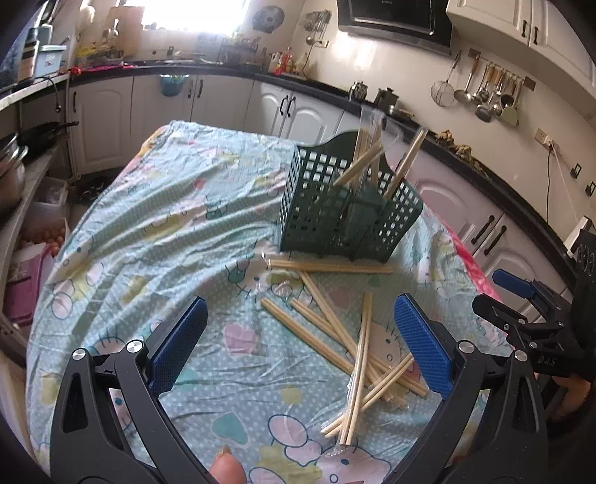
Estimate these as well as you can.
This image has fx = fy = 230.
1. At what distance from the camera does the green basket at 335,209 appear in cm? No need to be exact. Answer in JSON.
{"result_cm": 27}
2. If I'm looking through this camera, how far away is the cloth-covered bench at 179,209 in cm? No need to be exact. Answer in JSON.
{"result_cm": 30}
3. How far into the scene is pixel 283,53, counting from the camera in cm? No need to be exact. Answer in JSON.
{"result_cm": 145}
4. Give me the depth of pixel 291,267. [cm] No need to be exact. Answer in JSON.
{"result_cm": 27}
5. What's the range from the camera to the scattered chopsticks at 358,357 in cm? No need to be exact. Answer in JSON.
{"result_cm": 20}
6. Depth-wise, which is further back, pixel 434,345 or pixel 396,56? Answer in JSON.
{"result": "pixel 396,56"}
7. Work out how far pixel 259,238 is from the camera's viewpoint. [cm] No need to be exact. Answer in JSON.
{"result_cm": 30}
8. Distance of pixel 276,81 from the lens in cm? No need to be exact. Answer in JSON.
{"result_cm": 116}
